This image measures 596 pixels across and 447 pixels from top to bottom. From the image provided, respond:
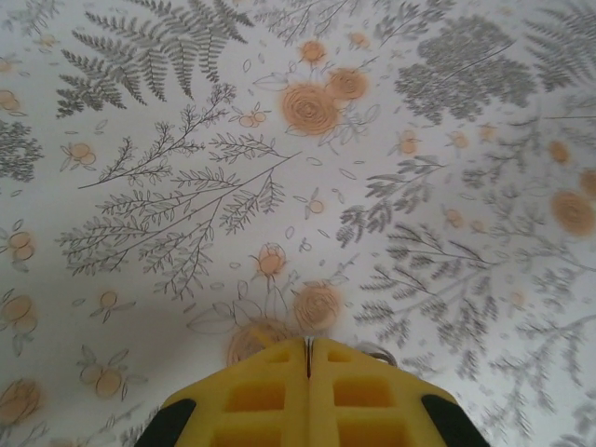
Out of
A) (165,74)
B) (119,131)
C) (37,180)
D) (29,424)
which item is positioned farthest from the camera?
(165,74)

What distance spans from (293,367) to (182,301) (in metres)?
0.141

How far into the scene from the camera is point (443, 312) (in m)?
0.230

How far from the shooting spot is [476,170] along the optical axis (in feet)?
0.908

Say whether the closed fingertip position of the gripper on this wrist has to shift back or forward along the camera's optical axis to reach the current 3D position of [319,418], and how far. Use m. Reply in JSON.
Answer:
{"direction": "back", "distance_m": 0.033}

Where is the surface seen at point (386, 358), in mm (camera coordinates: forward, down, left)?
(212, 79, -50)

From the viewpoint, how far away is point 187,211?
8.66 inches

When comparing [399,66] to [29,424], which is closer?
[29,424]

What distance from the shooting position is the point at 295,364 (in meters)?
0.078

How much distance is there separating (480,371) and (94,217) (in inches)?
9.78

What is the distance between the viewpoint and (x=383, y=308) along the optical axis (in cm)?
22.3

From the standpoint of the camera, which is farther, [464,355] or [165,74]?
[165,74]

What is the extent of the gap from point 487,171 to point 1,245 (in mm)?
321

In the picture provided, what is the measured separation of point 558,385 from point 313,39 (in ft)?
0.988

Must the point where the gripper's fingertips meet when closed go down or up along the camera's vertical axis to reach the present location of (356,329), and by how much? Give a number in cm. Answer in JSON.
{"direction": "down", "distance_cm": 2.8}

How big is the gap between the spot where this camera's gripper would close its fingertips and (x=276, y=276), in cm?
12.4

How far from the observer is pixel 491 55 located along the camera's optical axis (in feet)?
1.079

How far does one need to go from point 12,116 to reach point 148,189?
0.095 meters

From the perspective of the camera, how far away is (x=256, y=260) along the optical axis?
8.57 inches

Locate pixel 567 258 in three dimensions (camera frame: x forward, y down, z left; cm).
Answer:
(26.4, 2.5, -19.6)

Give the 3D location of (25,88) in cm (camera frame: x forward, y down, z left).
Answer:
(22.7, -8.6, 17.5)

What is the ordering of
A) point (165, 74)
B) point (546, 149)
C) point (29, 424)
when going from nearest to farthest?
point (29, 424) < point (165, 74) < point (546, 149)

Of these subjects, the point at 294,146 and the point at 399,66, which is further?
the point at 399,66

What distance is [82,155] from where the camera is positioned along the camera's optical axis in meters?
0.219

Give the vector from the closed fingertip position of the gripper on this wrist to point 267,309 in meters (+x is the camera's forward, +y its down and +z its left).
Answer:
(0.115, 0.015, 0.021)

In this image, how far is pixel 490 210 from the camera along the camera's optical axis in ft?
0.872

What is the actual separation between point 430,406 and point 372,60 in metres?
0.290
